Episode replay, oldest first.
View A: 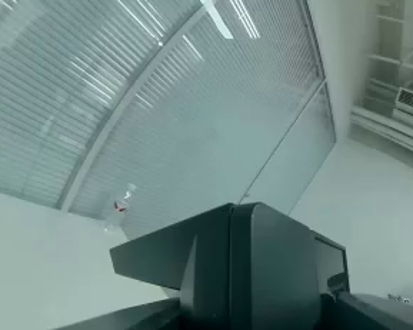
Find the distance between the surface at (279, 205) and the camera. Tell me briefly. Looks like 2.20 m.
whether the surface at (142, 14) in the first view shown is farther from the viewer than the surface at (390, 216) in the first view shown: no
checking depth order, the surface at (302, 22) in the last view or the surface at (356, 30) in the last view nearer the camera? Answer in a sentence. The surface at (302, 22) in the last view is in front.
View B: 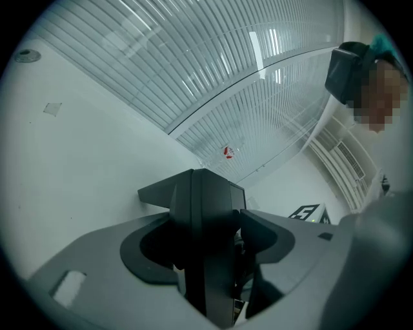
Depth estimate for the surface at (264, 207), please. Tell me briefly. Roughly 1.89 m from the viewpoint.
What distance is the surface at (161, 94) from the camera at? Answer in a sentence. I'd estimate 0.24 m.
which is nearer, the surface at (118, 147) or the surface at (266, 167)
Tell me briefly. The surface at (118, 147), I think.
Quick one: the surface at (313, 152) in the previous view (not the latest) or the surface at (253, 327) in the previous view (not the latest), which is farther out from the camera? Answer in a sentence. That's the surface at (313, 152) in the previous view (not the latest).
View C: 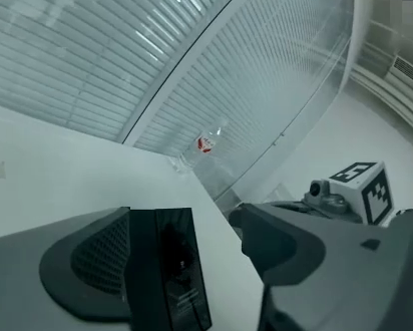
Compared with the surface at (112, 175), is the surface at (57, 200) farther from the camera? no
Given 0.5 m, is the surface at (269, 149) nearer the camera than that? no
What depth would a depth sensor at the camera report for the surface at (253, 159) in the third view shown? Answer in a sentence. I'd say 1.26 m.
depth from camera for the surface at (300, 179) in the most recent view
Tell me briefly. Around 2.08 m.
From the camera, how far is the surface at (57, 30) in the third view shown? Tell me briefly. Estimated at 0.13 m.
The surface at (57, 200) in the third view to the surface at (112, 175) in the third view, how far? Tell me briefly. Straight line: 0.13 m.
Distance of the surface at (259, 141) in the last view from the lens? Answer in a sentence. The depth is 1.07 m.
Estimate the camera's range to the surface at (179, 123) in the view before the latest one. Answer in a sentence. It's roughly 0.31 m from the lens.
